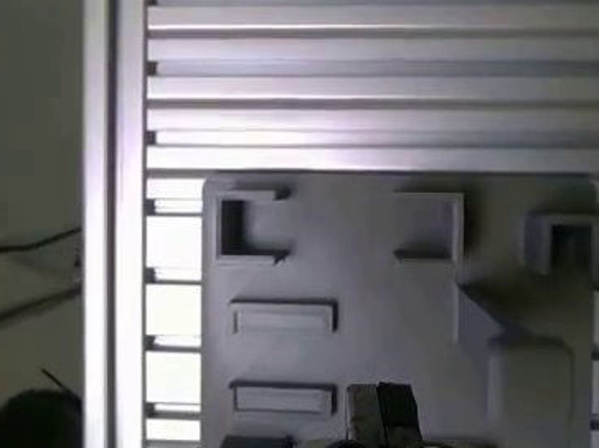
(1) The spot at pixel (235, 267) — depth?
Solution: 36.7 cm.
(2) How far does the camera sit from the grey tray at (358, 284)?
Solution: 36.1 cm.
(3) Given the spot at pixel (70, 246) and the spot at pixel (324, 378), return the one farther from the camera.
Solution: The spot at pixel (70, 246).
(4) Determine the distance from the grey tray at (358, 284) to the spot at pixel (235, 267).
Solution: 7.0 cm.
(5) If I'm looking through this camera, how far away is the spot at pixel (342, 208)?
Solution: 36.1 cm.
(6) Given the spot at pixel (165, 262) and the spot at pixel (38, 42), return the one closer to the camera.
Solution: The spot at pixel (165, 262).
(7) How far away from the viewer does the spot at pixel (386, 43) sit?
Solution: 36.1 cm.
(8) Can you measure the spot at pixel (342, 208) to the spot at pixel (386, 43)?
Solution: 9.6 cm.
